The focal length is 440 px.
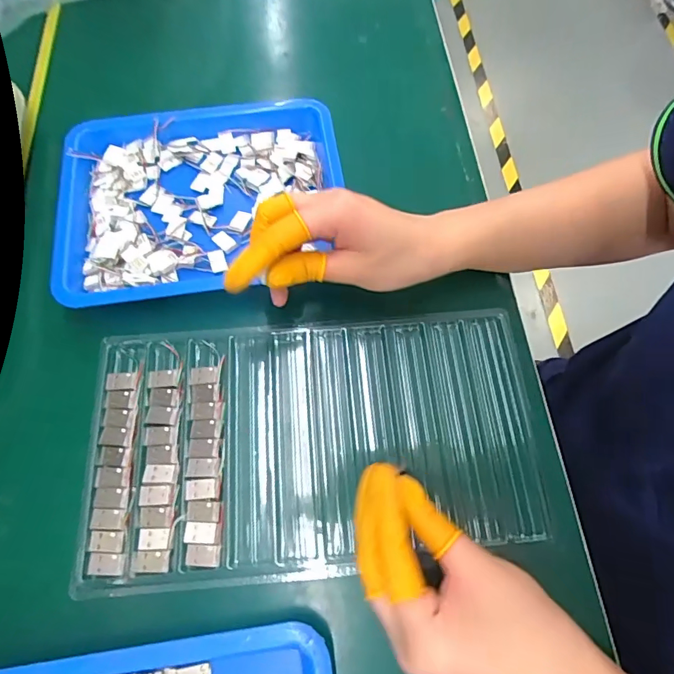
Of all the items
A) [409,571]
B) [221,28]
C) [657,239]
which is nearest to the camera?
[409,571]

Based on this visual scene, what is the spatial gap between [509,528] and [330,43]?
45.3 centimetres

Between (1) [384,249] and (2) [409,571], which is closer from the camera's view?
(2) [409,571]

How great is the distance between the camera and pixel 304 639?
0.769 feet

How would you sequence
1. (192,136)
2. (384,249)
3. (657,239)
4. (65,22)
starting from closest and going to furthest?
(384,249) < (657,239) < (192,136) < (65,22)

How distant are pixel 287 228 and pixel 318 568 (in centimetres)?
20.2

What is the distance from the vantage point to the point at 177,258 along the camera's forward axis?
0.339 meters

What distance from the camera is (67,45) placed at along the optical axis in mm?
454

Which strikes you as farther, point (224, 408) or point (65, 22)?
point (65, 22)

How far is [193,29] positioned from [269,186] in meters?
0.271

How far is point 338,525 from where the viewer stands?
0.277 metres

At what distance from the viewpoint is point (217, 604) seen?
0.265m

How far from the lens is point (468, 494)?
28.8 cm

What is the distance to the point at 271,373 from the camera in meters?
0.314

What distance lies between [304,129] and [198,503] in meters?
0.311

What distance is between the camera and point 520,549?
0.267 meters

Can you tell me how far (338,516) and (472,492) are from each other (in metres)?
0.089

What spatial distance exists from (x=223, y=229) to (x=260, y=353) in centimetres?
10.8

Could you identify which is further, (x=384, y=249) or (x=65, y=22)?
(x=65, y=22)

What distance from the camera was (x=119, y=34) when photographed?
1.518ft

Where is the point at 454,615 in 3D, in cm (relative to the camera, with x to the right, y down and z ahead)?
(5.4, 12.7, 20.3)

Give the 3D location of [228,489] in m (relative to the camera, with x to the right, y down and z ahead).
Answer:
(-0.069, 0.096, 0.280)

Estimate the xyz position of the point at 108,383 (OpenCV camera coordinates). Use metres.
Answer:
(-0.156, 0.032, 0.302)
